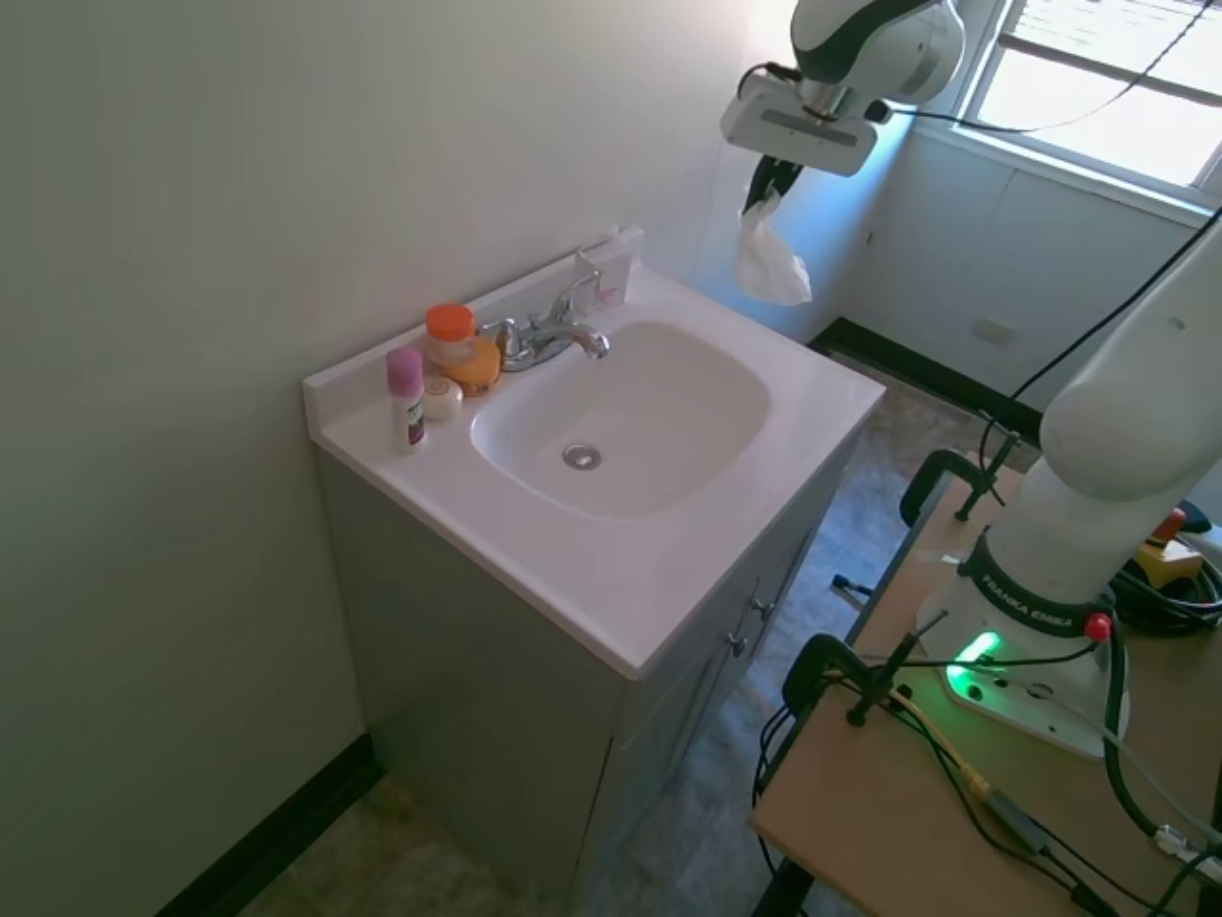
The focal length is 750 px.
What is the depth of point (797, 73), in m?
0.874
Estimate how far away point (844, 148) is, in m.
0.943
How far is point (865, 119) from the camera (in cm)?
90.0
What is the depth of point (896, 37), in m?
0.724
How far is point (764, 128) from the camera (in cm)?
90.4
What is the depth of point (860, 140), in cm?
93.8
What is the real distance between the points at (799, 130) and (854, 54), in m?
0.192
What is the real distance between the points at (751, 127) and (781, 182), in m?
0.101
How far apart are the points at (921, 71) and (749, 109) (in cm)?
19.6
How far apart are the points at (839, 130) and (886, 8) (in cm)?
26.0
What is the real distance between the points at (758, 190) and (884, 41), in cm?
27.4
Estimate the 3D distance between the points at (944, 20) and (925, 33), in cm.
3.0
